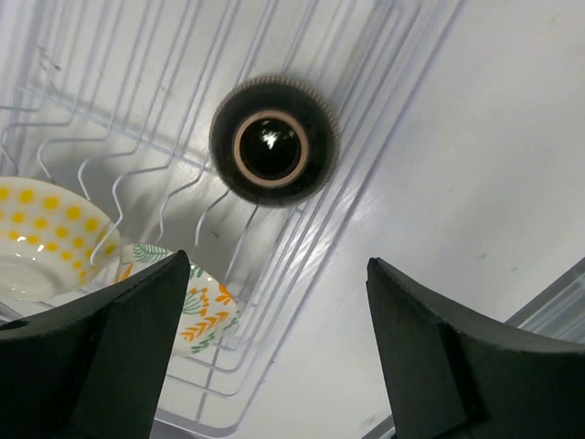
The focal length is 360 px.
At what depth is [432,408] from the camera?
0.08 metres

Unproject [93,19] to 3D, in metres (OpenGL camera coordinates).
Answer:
(-0.173, 0.177, -0.309)

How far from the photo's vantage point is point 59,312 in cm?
8.7

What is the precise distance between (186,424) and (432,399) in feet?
1.47

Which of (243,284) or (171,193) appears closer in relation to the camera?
(171,193)

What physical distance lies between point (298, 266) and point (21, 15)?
33.8 cm

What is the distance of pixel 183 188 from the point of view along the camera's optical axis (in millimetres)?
352

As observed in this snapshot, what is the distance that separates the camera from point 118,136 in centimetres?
33.8

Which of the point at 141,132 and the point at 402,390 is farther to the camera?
the point at 141,132

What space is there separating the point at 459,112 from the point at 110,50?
325 millimetres

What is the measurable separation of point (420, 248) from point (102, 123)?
0.33 m

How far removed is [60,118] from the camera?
0.33m

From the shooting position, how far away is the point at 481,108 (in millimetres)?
334

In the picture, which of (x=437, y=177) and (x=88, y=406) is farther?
(x=437, y=177)

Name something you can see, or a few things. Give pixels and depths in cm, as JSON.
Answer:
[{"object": "rack", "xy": [110, 109], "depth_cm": 33.0}, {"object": "yellow-dotted bowl", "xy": [37, 240], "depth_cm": 26.1}]

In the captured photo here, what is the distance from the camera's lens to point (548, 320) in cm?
39.9

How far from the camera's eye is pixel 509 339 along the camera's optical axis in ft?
0.22

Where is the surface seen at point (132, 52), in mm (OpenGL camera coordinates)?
(-141, 151, -317)
